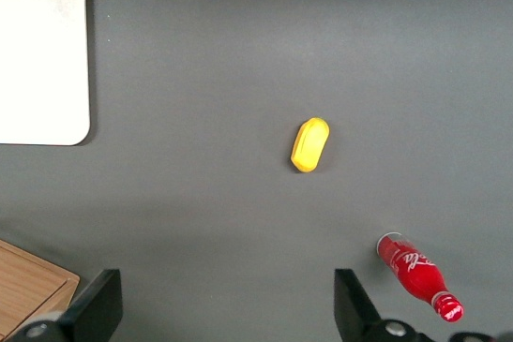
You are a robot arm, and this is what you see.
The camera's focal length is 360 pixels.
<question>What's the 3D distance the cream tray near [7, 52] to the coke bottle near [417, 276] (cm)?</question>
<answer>About 67.4 cm</answer>
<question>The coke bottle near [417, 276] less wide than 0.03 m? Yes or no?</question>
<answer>No</answer>
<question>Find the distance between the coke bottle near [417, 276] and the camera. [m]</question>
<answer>About 0.470 m</answer>
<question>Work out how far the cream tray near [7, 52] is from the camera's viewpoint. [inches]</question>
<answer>About 21.5 in</answer>
